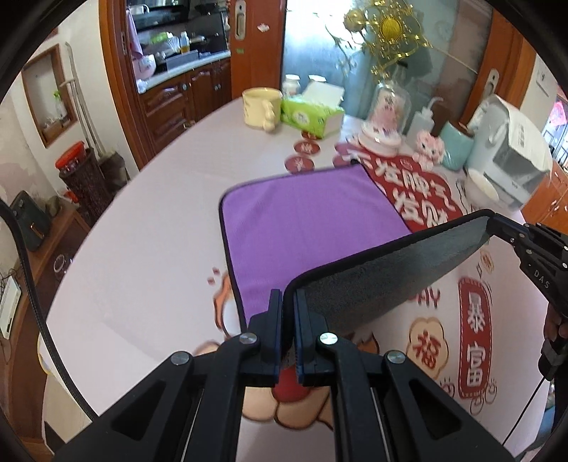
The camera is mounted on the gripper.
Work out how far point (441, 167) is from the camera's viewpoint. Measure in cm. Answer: About 47.8 cm from the camera.
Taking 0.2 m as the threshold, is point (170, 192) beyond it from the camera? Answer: yes
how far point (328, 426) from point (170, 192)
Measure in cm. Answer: 42.0 cm or so.
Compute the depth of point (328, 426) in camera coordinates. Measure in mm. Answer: That's 171 mm.
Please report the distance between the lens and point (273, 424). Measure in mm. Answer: 172 mm.
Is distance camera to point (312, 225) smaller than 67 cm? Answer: yes
